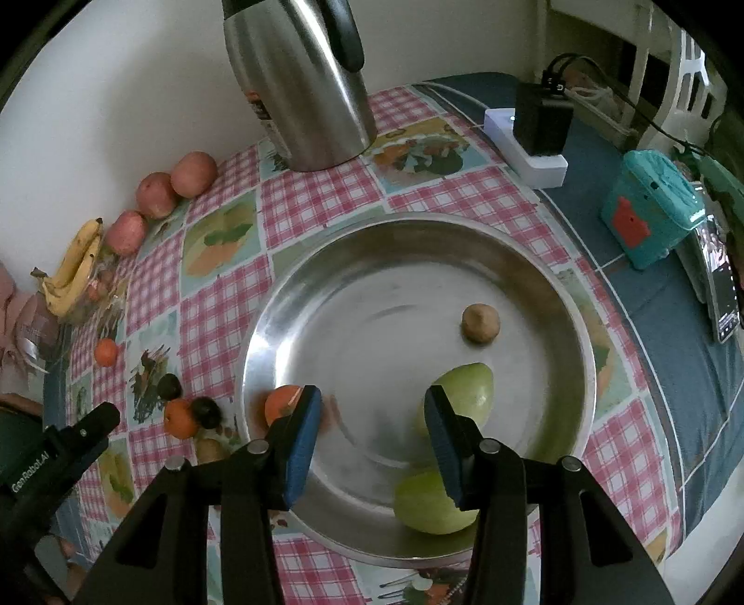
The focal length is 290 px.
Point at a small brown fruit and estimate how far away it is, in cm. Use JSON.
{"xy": [480, 324], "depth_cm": 16.7}
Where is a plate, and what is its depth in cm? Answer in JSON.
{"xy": [577, 326], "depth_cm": 14.0}
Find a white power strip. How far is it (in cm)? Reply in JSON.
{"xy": [542, 171], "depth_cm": 19.9}
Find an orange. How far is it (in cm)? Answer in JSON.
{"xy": [282, 403], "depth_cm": 16.6}
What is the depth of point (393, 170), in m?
0.258
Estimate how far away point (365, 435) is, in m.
0.178
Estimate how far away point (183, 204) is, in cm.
34.6
